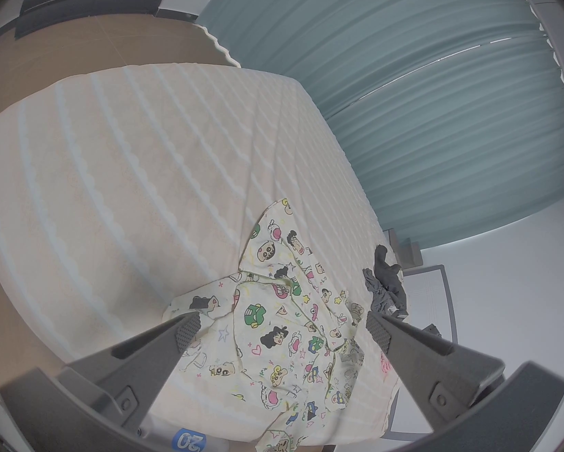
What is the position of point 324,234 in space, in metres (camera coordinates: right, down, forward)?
(0.144, 0.028, 0.598)

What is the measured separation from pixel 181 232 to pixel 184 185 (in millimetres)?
84

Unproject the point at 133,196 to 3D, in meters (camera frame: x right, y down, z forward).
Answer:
(-0.219, -0.043, 0.212)

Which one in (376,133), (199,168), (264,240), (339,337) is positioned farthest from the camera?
(376,133)

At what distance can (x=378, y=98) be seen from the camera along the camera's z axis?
1.05 m

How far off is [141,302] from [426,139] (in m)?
1.77

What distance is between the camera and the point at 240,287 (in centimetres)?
29.0

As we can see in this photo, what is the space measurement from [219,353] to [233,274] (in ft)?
0.43

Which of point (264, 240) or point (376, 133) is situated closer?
point (264, 240)

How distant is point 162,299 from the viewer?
206mm

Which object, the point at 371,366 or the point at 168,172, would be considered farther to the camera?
the point at 371,366

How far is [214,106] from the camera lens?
0.38 meters

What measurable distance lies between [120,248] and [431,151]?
1.81 meters

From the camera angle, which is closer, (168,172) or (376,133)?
(168,172)

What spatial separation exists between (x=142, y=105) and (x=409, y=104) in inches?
61.75

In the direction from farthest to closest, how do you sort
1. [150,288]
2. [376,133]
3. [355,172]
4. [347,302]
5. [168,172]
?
1. [355,172]
2. [376,133]
3. [347,302]
4. [168,172]
5. [150,288]

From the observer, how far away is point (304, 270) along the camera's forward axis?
435 mm

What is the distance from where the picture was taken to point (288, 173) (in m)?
0.54

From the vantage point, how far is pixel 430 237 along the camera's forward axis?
157.8 centimetres

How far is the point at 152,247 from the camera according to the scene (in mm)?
218

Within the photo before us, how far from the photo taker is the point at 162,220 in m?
0.24

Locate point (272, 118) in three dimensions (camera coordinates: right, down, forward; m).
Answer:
(-0.033, -0.383, 0.571)

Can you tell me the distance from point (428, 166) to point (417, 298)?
45.42 inches
